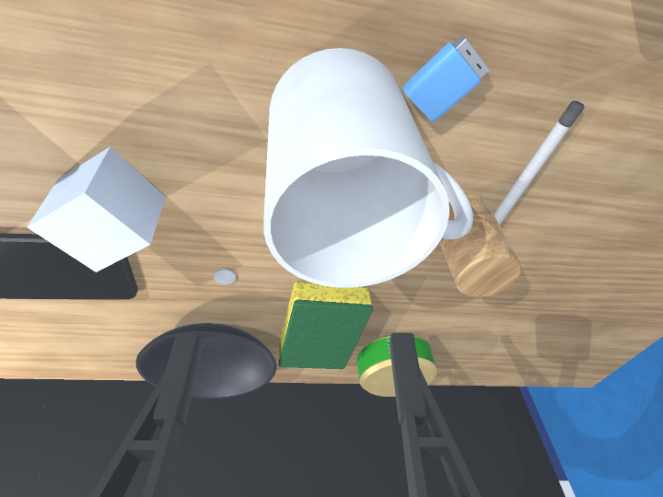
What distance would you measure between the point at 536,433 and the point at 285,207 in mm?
692

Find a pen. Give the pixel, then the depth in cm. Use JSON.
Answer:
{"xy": [540, 158], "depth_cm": 27.9}

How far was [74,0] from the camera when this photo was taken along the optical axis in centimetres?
19.8

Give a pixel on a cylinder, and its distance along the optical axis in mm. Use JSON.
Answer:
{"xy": [481, 254], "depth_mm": 262}

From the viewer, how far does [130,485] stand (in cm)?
52.9

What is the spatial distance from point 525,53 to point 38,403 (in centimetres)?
70.9

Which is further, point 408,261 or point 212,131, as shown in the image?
point 212,131

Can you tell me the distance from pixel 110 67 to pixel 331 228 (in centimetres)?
15.0

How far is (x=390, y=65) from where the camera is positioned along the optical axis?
23.3 centimetres

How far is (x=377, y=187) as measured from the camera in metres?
0.254

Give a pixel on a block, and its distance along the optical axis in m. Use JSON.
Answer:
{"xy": [99, 212], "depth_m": 0.232}

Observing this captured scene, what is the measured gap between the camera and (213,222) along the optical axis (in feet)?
1.003

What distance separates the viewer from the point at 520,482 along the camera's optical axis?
631 mm

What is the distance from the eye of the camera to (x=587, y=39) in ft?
0.760

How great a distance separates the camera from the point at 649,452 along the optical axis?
4.445 ft

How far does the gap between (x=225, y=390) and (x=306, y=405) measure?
0.236 m

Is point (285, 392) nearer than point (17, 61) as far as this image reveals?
No

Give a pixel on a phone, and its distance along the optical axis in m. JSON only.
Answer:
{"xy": [57, 272], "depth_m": 0.319}

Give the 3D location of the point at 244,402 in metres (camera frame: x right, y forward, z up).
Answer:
(-0.135, 0.633, -0.240)

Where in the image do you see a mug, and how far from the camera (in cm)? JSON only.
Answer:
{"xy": [352, 196], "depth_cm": 25.8}

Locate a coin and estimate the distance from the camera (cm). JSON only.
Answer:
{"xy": [225, 276], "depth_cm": 34.7}

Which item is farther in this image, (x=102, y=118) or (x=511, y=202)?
(x=511, y=202)

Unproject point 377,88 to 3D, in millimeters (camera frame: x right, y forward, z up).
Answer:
(22, 195, 76)
